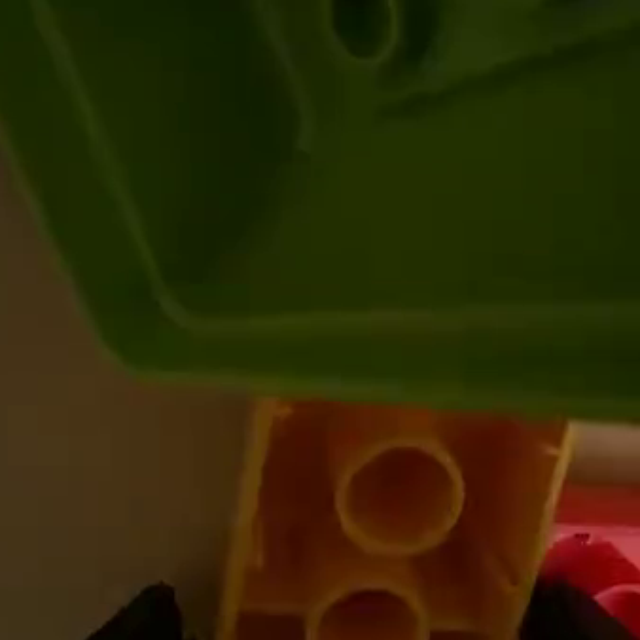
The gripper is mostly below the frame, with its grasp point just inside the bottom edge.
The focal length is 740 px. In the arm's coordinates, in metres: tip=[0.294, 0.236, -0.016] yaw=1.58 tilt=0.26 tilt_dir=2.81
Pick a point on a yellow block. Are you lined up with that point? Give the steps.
Yellow block: at (370, 635)
Where the gripper would land: (360, 620)
Offset right in the picture ≈ 0.000 m
Offset up in the picture ≈ 0.007 m (measured parallel to the ground, though from here the point appears below the landing spot)
Picture right, in the arm's axes = (cos(yaw), sin(yaw)) = (cos(1.58), sin(1.58)) = (-0.009, 1.000)
Picture up, in the arm's axes = (-sin(yaw), cos(yaw)) = (-1.000, -0.009)
Move = offset right * picture right + offset up * picture up = 0.000 * (-0.009, 1.000) + 0.007 * (-1.000, -0.009) = (-0.007, 0.000) m
Goal = tip + move = (0.294, 0.236) + (-0.007, 0.000) = (0.287, 0.236) m
Length of the move = sqrt((-0.007)^2 + 0.000^2) = 0.007 m
Lined up (within 0.02 m)? 0.007 < 0.02, so yes
